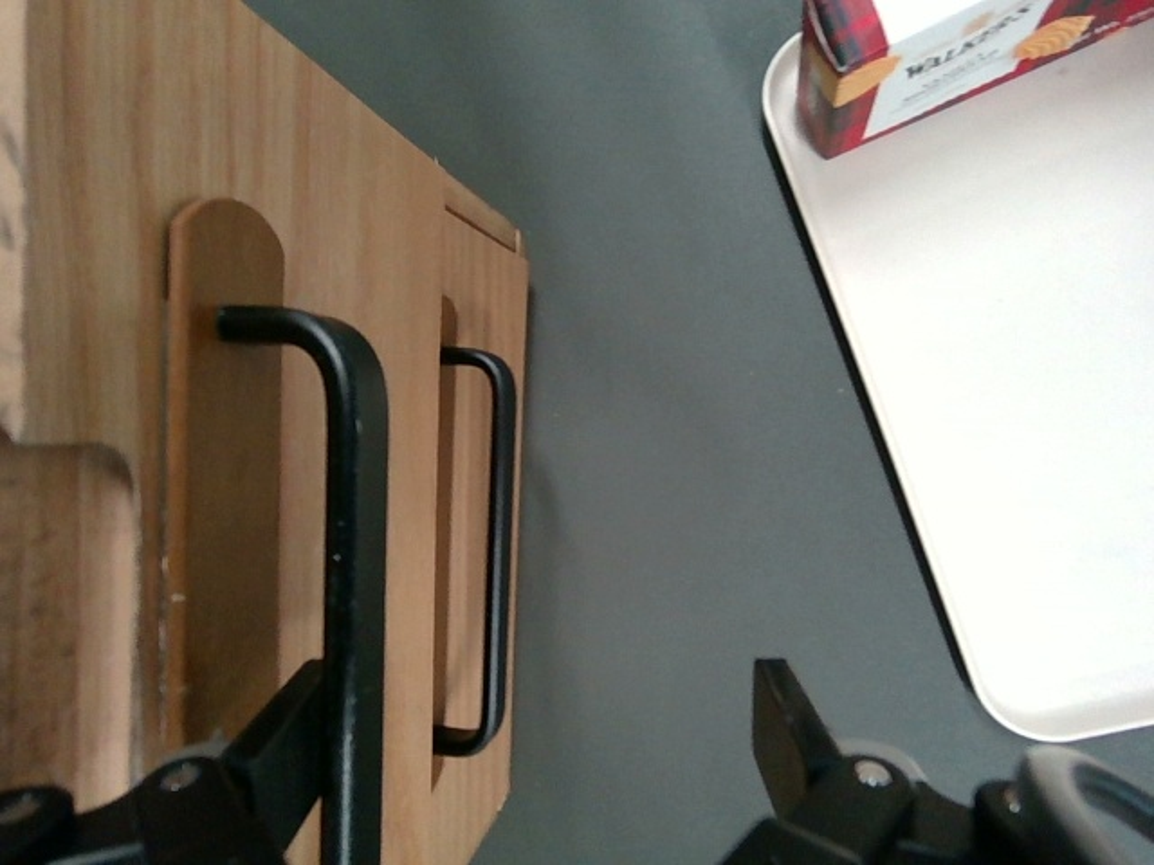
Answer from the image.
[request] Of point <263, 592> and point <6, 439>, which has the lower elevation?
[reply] Point <263, 592>
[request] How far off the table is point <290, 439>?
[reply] 23.5 cm
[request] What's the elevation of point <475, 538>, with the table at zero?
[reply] 10.2 cm
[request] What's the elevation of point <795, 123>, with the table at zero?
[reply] 0.0 cm
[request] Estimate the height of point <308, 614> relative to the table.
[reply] 23.2 cm
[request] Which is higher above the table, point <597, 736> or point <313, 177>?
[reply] Point <313, 177>
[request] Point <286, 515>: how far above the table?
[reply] 23.9 cm
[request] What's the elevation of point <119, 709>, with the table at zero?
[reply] 28.8 cm
